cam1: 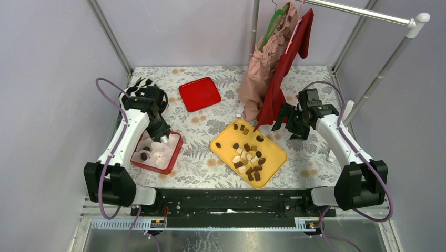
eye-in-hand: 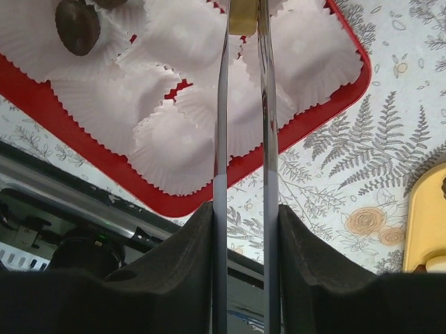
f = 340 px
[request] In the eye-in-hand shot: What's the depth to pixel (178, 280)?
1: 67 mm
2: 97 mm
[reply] 1
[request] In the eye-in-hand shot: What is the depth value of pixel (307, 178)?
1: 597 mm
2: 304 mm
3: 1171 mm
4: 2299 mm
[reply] 2
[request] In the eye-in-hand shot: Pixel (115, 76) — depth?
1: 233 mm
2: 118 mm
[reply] 1
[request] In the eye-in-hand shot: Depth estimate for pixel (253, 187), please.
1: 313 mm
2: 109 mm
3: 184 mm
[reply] 1
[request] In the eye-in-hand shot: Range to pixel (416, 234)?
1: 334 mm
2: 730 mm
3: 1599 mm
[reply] 1
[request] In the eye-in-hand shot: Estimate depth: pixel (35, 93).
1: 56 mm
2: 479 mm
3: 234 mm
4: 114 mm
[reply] 3
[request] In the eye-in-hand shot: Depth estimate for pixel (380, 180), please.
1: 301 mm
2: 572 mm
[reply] 1
